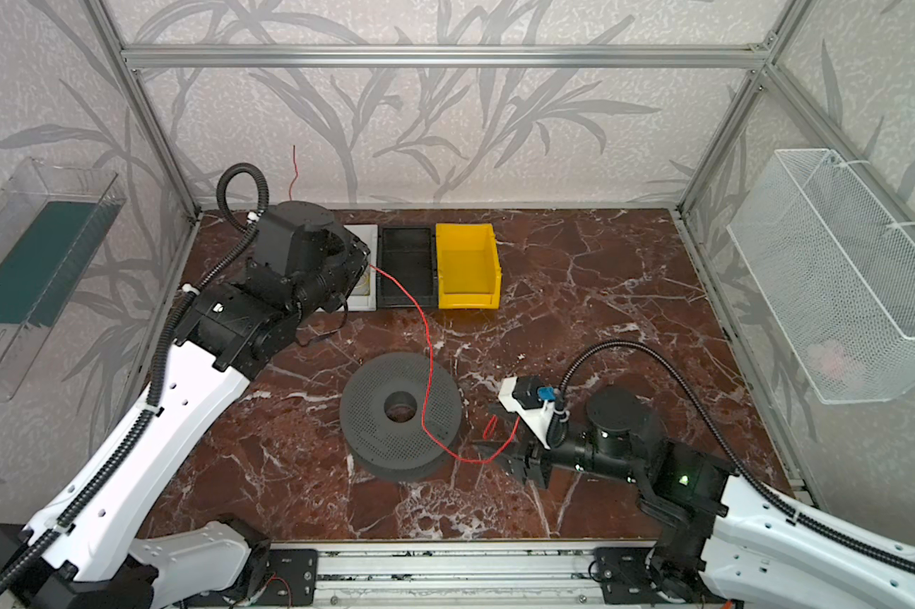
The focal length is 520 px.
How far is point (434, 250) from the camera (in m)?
1.064
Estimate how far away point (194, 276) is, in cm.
111.4
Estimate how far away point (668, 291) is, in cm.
108.8
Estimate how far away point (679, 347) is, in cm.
100.2
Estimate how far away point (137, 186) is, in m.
1.066
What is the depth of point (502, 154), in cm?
117.5
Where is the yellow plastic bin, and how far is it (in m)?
(465, 255), 1.140 m
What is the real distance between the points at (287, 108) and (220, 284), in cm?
67.8
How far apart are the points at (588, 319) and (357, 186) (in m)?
0.599
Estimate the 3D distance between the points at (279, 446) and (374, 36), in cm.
74.8
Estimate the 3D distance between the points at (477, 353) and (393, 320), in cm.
17.7
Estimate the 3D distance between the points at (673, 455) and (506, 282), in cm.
53.5
